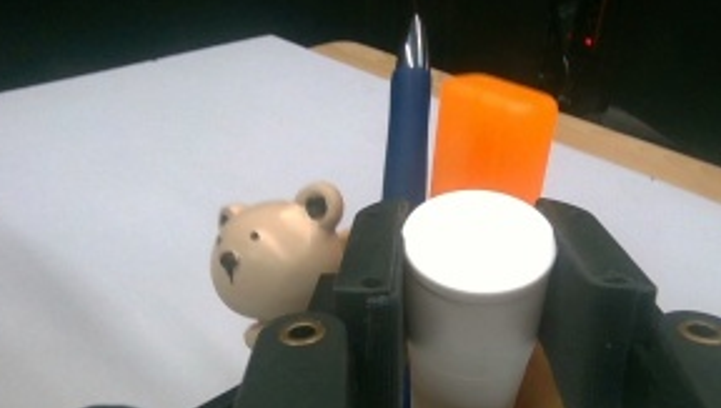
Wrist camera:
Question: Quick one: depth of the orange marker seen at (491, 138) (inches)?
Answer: 4.4 in

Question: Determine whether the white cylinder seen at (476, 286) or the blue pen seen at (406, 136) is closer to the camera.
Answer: the white cylinder

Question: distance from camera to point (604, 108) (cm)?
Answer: 189.6 cm

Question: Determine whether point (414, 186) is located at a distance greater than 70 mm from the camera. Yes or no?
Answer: yes

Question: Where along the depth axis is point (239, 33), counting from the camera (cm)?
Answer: 115.8 cm

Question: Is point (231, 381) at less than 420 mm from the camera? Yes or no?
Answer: yes

